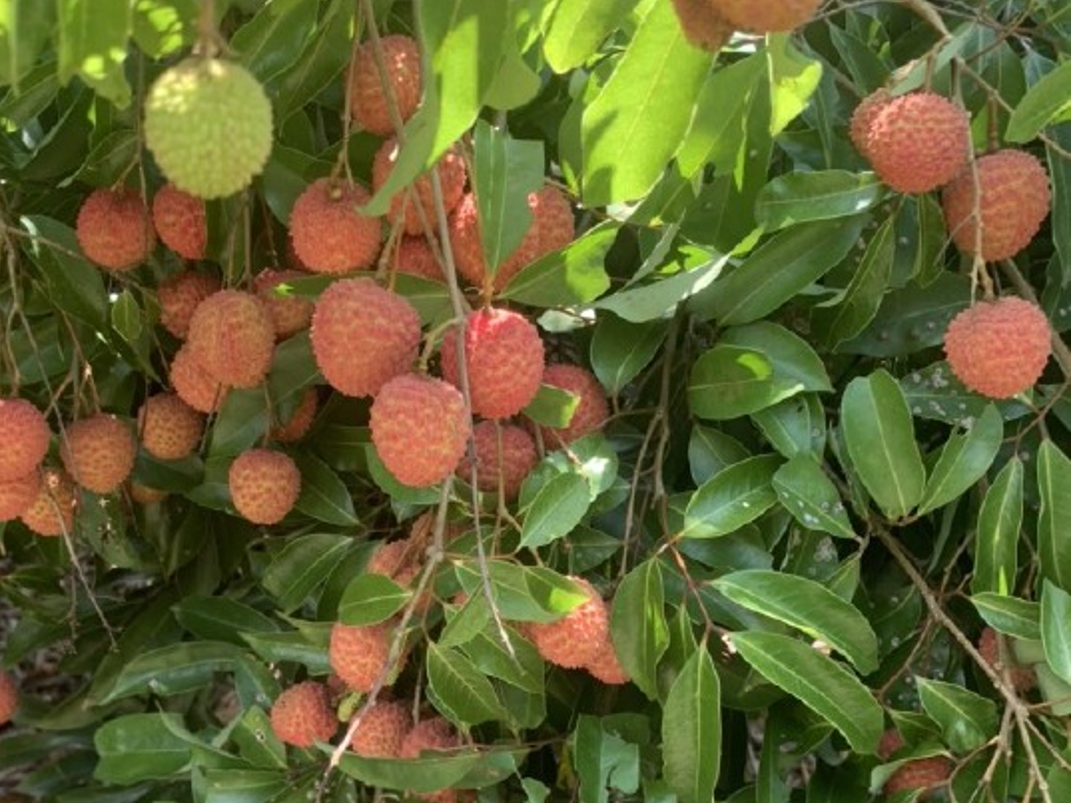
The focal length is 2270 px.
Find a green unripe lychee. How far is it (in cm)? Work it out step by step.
Pixel: (208, 126)
Edges: (192, 58), (226, 194)
Span in pixels = √((226 - 192)² + (194 - 58)²) = 140 px
Physical span ≈ 2.8 cm
Depth = focal length × physical span / span in pixels = 2270 × 2.8 / 140 = 45.4 cm
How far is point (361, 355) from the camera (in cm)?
59.5
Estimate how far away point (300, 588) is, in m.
0.74
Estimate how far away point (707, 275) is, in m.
0.65
